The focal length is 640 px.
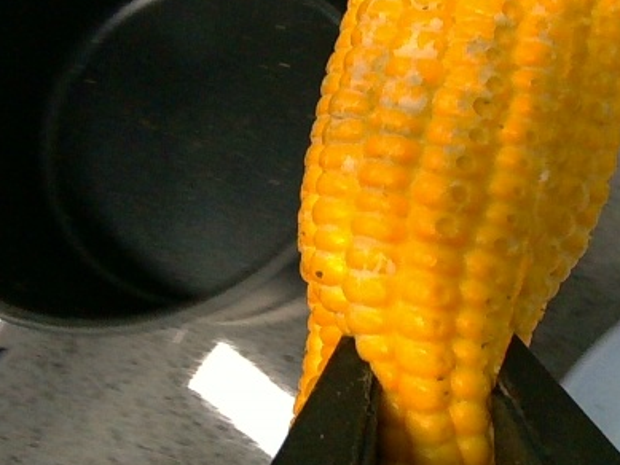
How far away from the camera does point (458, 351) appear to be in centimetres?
7.9

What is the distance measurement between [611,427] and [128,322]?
0.518 ft

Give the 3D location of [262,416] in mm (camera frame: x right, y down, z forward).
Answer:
(-18, 70, 248)

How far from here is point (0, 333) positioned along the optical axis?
0.641ft

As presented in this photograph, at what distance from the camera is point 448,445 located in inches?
3.10

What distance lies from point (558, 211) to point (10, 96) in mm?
238

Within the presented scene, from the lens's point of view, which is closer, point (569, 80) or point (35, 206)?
point (569, 80)

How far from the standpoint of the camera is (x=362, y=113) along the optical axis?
0.085 meters

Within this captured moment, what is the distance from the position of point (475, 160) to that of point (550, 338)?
0.565ft

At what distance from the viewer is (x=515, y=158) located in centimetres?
7.9

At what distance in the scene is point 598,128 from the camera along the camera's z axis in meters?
0.088

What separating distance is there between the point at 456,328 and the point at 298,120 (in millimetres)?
188

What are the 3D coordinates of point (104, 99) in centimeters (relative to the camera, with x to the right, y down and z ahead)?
(-8.9, -5.8, 27.8)

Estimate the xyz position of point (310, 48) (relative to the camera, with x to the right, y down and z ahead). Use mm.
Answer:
(0, -76, 258)

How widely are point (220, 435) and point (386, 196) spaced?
0.632 ft

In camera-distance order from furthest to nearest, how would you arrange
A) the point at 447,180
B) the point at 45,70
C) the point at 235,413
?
the point at 45,70 → the point at 235,413 → the point at 447,180

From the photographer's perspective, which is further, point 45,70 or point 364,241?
point 45,70

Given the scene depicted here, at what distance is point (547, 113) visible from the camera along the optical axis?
0.262 ft

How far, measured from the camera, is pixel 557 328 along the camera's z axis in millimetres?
229

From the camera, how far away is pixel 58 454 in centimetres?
26.2

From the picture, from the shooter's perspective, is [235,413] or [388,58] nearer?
[388,58]

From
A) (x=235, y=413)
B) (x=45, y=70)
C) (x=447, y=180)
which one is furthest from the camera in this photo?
(x=45, y=70)
